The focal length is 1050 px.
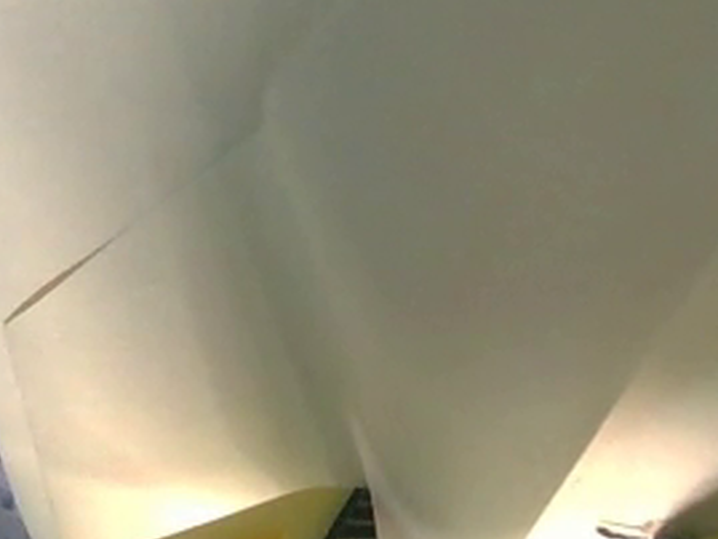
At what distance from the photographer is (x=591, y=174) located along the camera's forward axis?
0.222 ft

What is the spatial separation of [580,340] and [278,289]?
2.4cm

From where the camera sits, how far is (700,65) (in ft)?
0.196

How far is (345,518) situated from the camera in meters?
0.088

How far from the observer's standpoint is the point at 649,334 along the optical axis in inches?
2.93

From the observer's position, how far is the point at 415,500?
0.316 ft

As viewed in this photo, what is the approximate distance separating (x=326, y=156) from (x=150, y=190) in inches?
0.63

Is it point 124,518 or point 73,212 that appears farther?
point 124,518

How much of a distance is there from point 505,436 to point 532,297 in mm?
16

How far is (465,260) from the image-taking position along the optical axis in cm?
7.6

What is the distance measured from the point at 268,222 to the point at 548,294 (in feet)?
0.071

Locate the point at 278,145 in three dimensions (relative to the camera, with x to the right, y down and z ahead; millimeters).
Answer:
(-5, -9, 75)

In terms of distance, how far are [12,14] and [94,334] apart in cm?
3.1

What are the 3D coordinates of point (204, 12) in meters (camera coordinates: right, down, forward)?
(-0.010, -0.017, 0.071)

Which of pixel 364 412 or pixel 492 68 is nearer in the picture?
pixel 492 68

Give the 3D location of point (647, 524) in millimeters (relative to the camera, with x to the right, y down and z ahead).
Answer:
(24, 21, 88)

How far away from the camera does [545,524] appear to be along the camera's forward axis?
0.304 ft

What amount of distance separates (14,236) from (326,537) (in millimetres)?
36

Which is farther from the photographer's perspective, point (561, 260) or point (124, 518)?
point (124, 518)

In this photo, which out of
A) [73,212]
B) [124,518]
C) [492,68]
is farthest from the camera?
[124,518]

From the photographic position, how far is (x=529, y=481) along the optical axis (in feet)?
0.294

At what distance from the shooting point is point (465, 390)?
0.085m

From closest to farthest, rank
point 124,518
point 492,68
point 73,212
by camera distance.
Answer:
point 492,68, point 73,212, point 124,518
